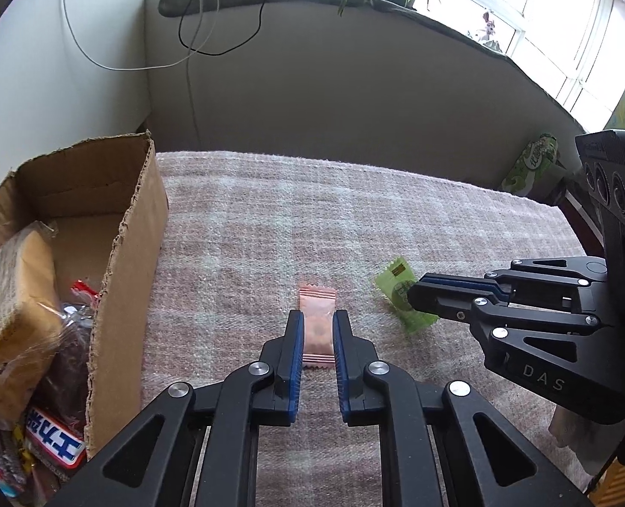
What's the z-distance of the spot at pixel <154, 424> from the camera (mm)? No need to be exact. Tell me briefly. Depth: 52 millimeters.
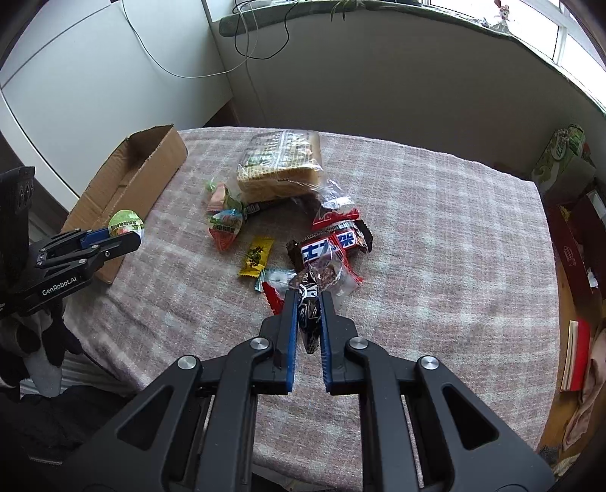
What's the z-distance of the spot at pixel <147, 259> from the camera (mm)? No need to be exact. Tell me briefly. Depth: 249 millimeters.
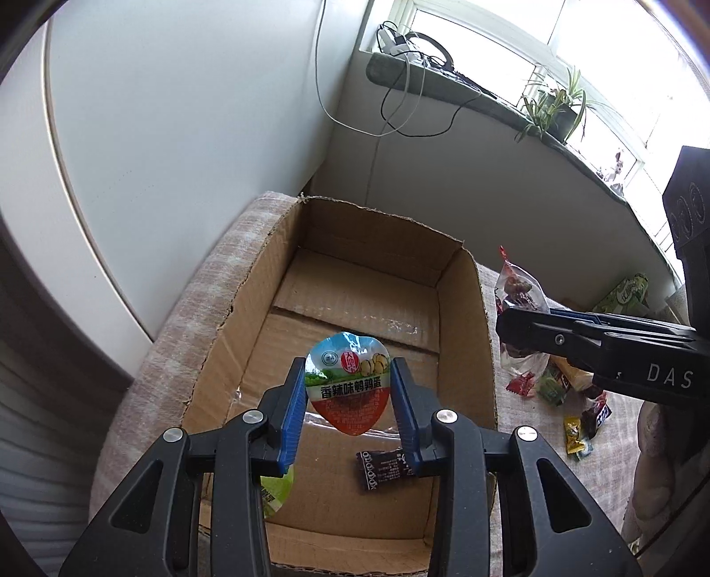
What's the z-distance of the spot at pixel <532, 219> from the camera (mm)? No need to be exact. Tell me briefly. Depth: 614 millimeters.
